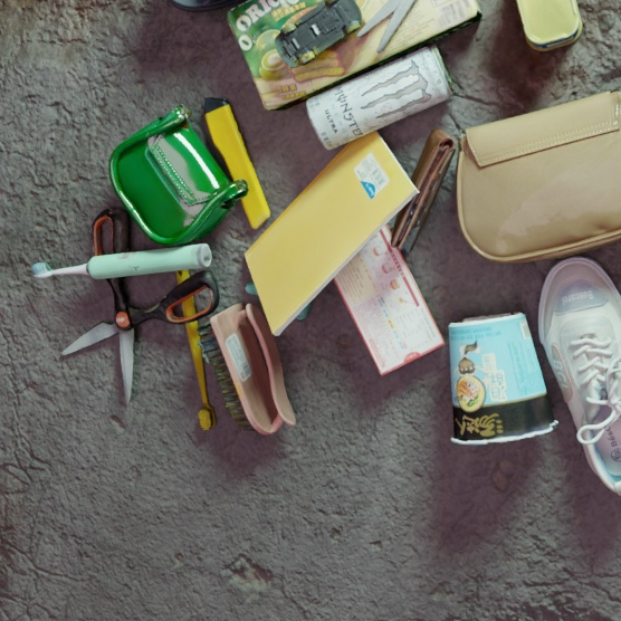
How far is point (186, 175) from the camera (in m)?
1.071
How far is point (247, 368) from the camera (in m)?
1.089
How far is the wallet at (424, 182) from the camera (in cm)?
103.1
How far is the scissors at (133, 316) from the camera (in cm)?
116.0
